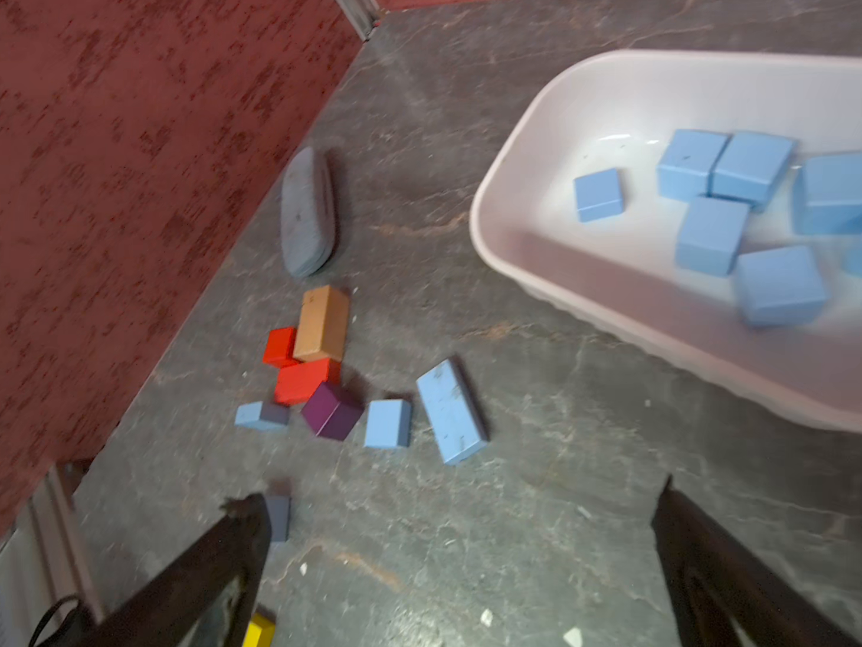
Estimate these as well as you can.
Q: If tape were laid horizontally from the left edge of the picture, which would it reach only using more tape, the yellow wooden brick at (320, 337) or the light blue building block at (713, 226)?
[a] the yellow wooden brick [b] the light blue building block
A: [b] the light blue building block
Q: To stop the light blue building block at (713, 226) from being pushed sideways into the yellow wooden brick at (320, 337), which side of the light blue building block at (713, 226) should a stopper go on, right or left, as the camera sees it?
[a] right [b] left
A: [b] left
